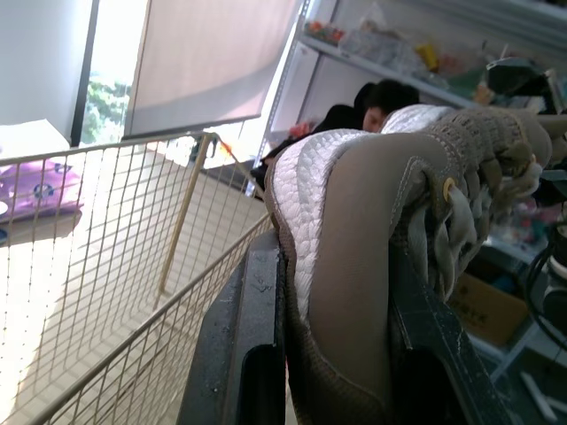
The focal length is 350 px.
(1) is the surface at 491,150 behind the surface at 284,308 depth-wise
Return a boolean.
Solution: true
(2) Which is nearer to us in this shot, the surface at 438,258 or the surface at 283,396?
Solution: the surface at 283,396
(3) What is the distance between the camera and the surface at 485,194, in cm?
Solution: 12.7 cm
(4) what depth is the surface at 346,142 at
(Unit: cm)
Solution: 8.3 cm
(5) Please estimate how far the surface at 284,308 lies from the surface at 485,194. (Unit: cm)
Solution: 9.9 cm
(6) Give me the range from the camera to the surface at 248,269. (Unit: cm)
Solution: 7.0 cm
